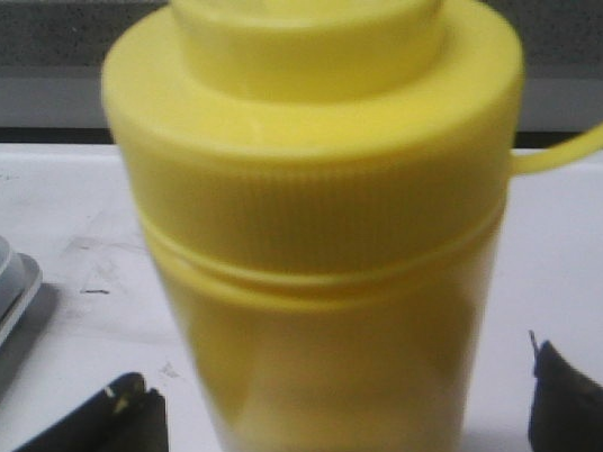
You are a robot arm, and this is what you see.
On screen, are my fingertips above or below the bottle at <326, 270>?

Below.

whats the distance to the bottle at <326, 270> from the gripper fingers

Around 2 inches.

